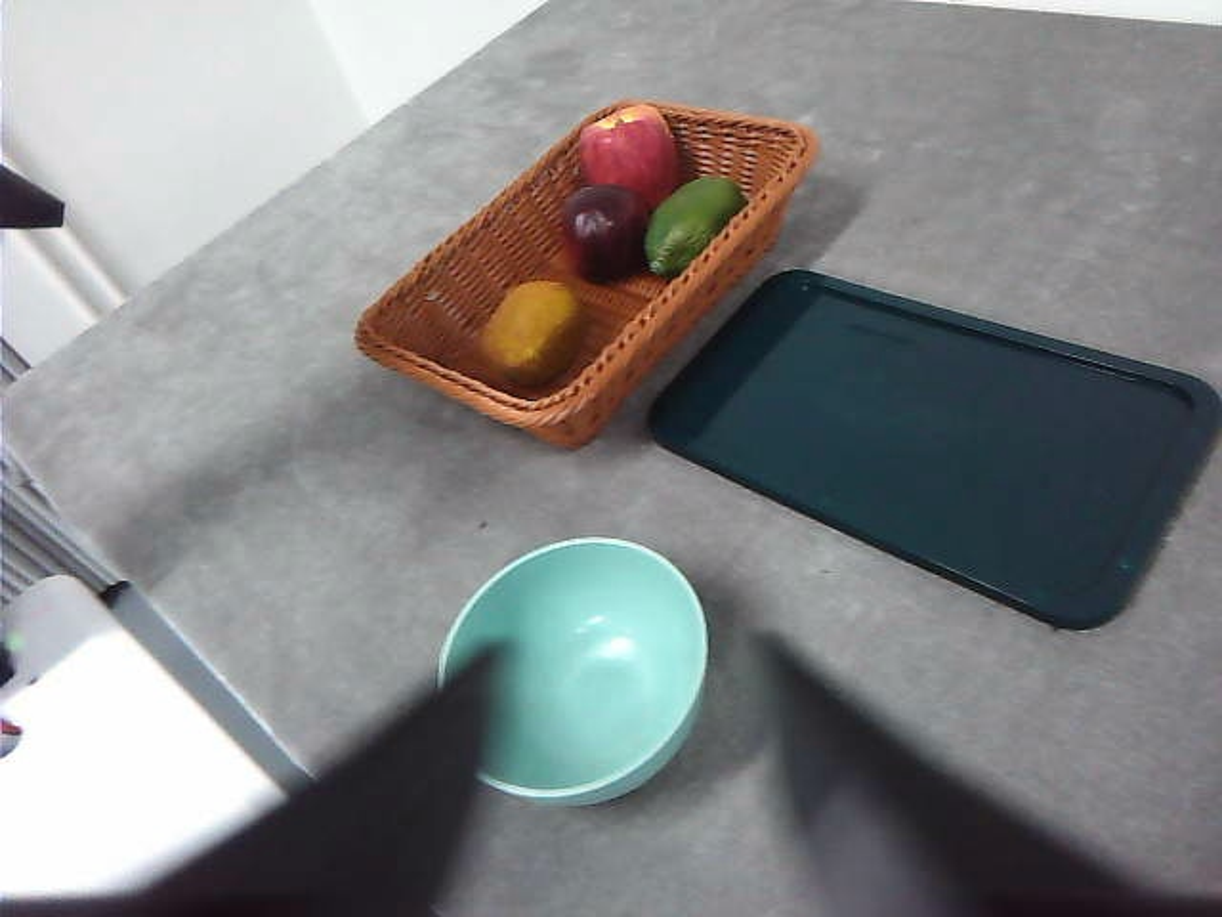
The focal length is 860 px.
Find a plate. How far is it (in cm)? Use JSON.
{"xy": [936, 438], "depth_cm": 45.6}
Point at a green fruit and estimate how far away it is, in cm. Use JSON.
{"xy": [690, 220], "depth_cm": 54.5}
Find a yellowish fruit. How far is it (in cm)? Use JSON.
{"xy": [535, 329], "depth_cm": 51.6}
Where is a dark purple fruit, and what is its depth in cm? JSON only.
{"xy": [604, 228], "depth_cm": 56.1}
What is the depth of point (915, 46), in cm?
71.8
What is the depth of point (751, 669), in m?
0.403
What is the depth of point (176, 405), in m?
0.645
